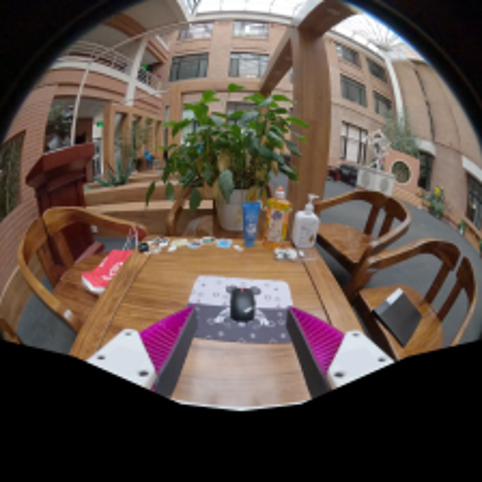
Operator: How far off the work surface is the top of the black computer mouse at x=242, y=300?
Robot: 2.8 centimetres
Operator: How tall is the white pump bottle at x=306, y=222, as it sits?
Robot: 16.9 centimetres
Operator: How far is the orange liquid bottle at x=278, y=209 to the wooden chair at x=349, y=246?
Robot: 73.5 centimetres
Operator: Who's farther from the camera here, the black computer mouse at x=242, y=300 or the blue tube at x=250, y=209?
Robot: The blue tube
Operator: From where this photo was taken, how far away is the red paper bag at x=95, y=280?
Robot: 59.0 centimetres
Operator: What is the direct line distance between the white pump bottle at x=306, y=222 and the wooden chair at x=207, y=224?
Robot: 85.9 centimetres
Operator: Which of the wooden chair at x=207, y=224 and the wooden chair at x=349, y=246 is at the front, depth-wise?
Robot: The wooden chair at x=349, y=246
